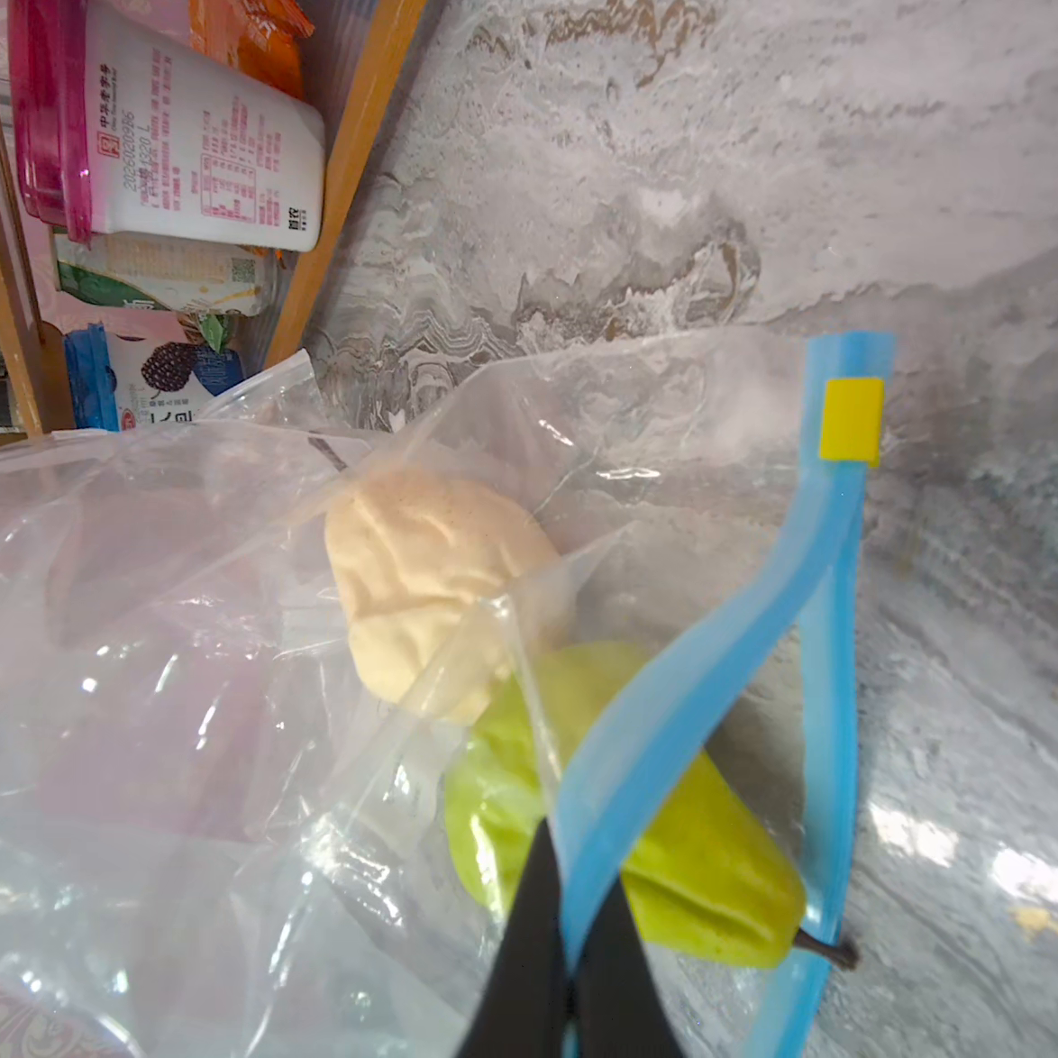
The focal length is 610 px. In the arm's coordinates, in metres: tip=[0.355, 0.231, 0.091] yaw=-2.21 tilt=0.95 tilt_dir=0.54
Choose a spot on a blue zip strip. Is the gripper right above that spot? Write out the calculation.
Blue zip strip: pixel (835, 633)
Spot straight below the gripper: (829, 709)
Error right in the picture: about 0.002 m
Error up in the picture: about 0.018 m
Picture right, in the arm's axes = (cos(yaw), sin(yaw)) = (cos(-2.21), sin(-2.21)) = (-0.597, -0.803)
Picture up, in the arm's axes = (-sin(yaw), cos(yaw)) = (0.803, -0.597)
Move = error right * picture right + error up * picture up = 0.002 * (-0.597, -0.803) + 0.018 * (0.803, -0.597) = (0.013, -0.012) m
Target = tip + move = (0.355, 0.231) + (0.013, -0.012) = (0.368, 0.219) m
Length of the move = sqrt(0.013^2 + (-0.012)^2) = 0.018 m
Lined up (within 0.02 m)? 0.018 < 0.02, so yes
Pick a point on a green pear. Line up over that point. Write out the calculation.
Green pear: pixel (698, 867)
Spot straight below the gripper: (829, 709)
Error right in the picture: about -0.011 m
Error up in the picture: about -0.031 m
Picture right, in the arm's axes = (cos(yaw), sin(yaw)) = (cos(-2.21), sin(-2.21)) = (-0.597, -0.803)
Picture up, in the arm's axes = (-sin(yaw), cos(yaw)) = (0.803, -0.597)
Move = error right * picture right + error up * picture up = -0.011 * (-0.597, -0.803) + (-0.031) * (0.803, -0.597) = (-0.018, 0.027) m
Target = tip + move = (0.355, 0.231) + (-0.018, 0.027) = (0.337, 0.258) m
Length of the move = sqrt((-0.018)^2 + 0.027^2) = 0.032 m
Already lined up (within 0.02 m)? 0.032 >= 0.02, so no
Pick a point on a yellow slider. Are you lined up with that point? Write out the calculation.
Yellow slider: pixel (850, 419)
Spot straight below the gripper: (829, 709)
Error right in the picture: about 0.009 m
Error up in the picture: about 0.063 m
Picture right, in the arm's axes = (cos(yaw), sin(yaw)) = (cos(-2.21), sin(-2.21)) = (-0.597, -0.803)
Picture up, in the arm's axes = (-sin(yaw), cos(yaw)) = (0.803, -0.597)
Move = error right * picture right + error up * picture up = 0.009 * (-0.597, -0.803) + 0.063 * (0.803, -0.597) = (0.045, -0.045) m
Target = tip + move = (0.355, 0.231) + (0.045, -0.045) = (0.400, 0.186) m
Length of the move = sqrt(0.045^2 + (-0.045)^2) = 0.064 m
Lined up (within 0.02 m)? 0.064 >= 0.02, so no
